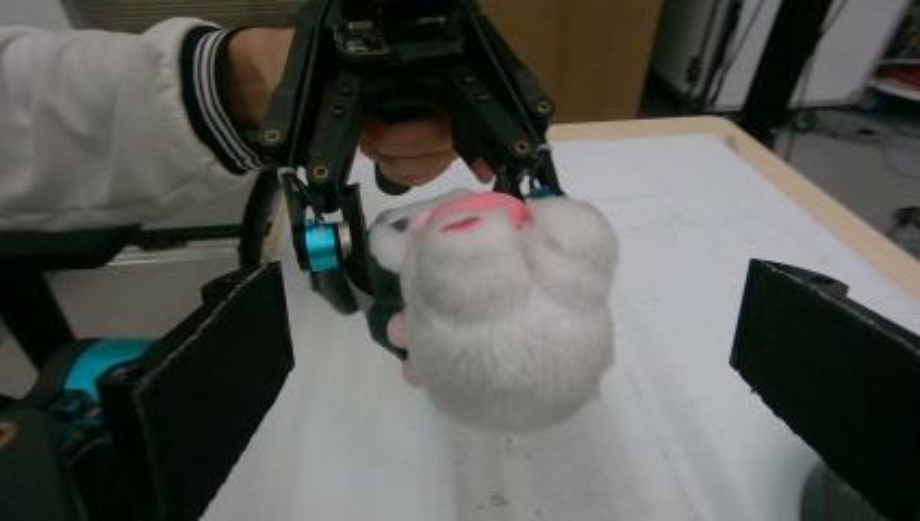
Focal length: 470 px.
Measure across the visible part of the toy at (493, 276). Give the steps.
Actual size ≈ 5.2 cm
Endpoints: (486, 430), (497, 193)
Apparent size = √((497 − 486)² + (430 − 193)²) = 237 px
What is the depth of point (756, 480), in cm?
25.5
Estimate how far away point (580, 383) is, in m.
0.095
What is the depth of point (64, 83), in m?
0.265
